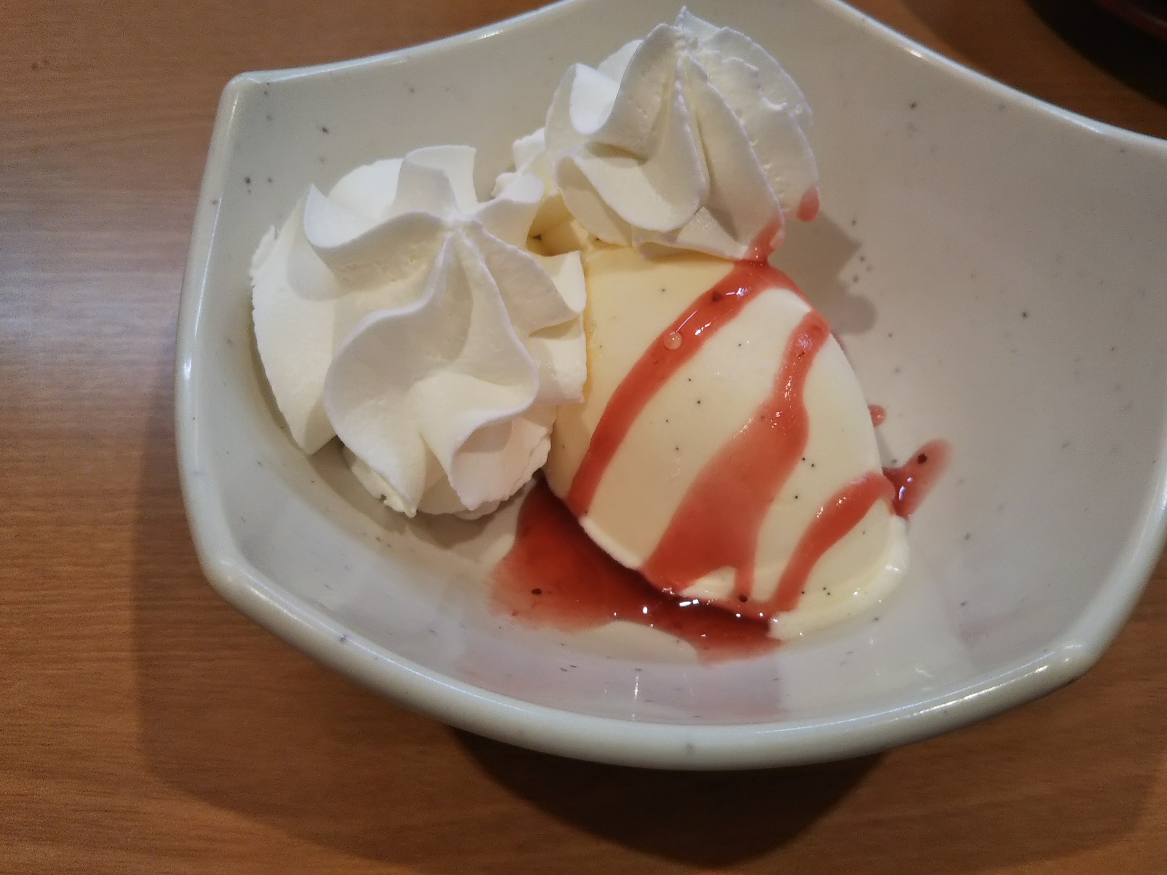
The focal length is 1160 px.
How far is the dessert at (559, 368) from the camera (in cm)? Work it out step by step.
Opposite edges: (567, 69), (831, 625)
Actual size ~ 8.3 cm
Size in pixels = sqrt((831 - 567)**2 + (625 - 69)**2) = 615 px
Distance = focal length * actual size / size in pixels = 1160 * 8.3 / 615 = 15.7 cm
